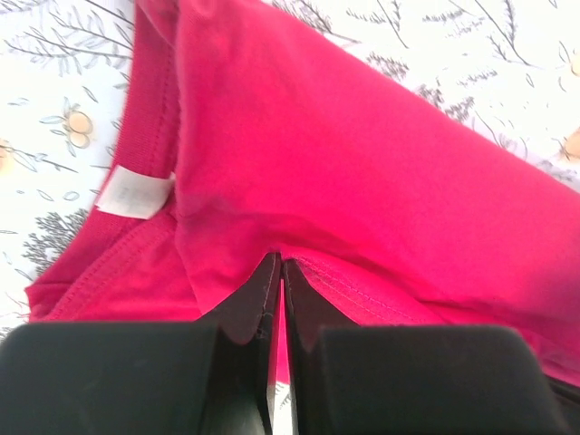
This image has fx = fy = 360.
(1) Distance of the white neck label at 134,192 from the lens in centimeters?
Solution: It's 15.2cm away.
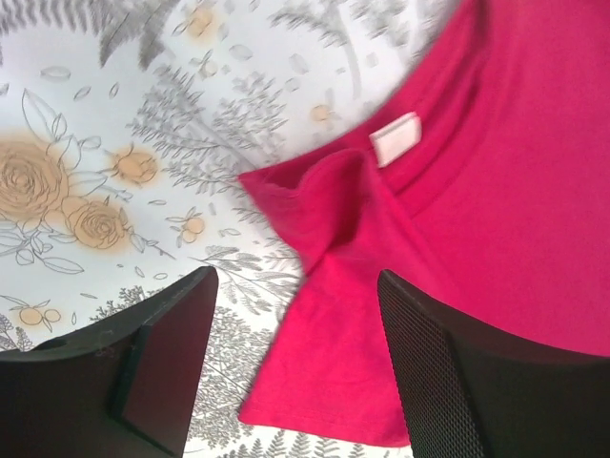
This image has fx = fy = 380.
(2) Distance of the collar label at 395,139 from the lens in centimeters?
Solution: It's 20.9cm away.
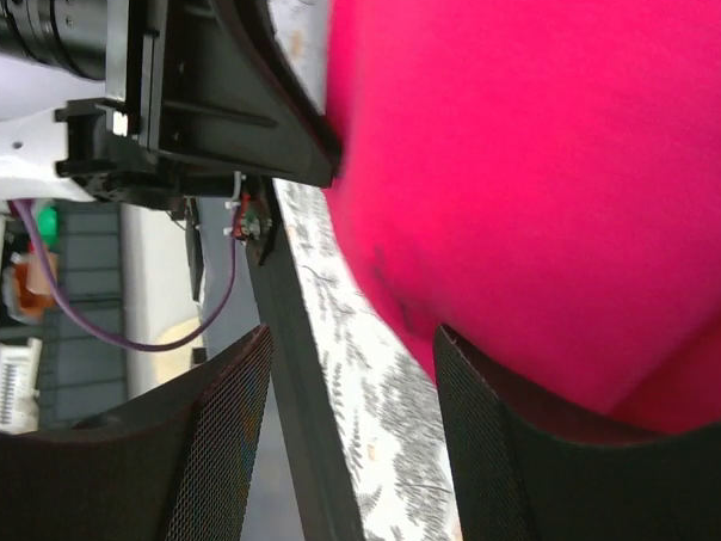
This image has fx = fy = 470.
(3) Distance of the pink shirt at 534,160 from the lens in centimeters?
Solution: It's 12.4cm away.
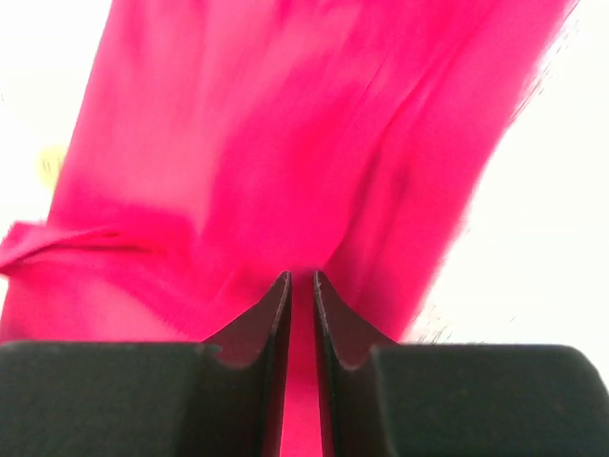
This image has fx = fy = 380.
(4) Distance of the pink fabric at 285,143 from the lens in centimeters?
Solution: It's 15.7cm away.
